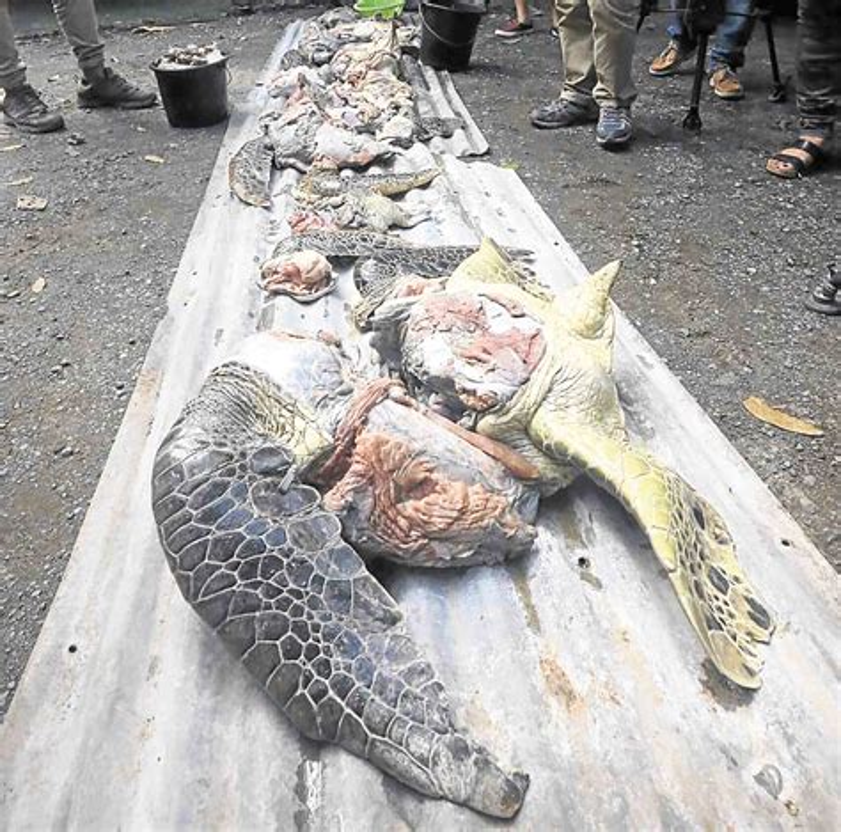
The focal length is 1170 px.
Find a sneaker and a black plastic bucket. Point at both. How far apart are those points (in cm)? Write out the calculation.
Sneaker: at (112, 93), depth ≈ 441.3 cm
Black plastic bucket: at (194, 94), depth ≈ 398.2 cm
Offset in the image plane ≈ 40.9 cm
Depth offset = 441.3 - 398.2 = 43.1 cm
Total distance = √(offset in the image plane² + depth offset²) = √(40.9² + 43.1²) = 59.4 cm
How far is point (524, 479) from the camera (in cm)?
218.2
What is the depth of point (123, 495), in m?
2.334
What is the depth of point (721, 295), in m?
3.122
